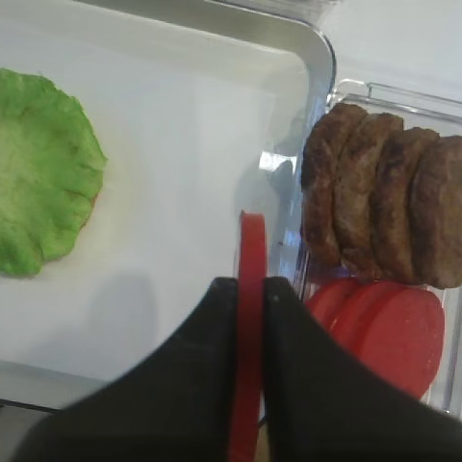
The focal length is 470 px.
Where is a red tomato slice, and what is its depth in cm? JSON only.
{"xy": [324, 305], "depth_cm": 24.8}
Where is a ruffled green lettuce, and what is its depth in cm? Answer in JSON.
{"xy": [23, 161], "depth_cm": 27.2}
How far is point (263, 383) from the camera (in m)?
0.110
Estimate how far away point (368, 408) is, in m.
0.061
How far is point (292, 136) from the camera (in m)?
0.308
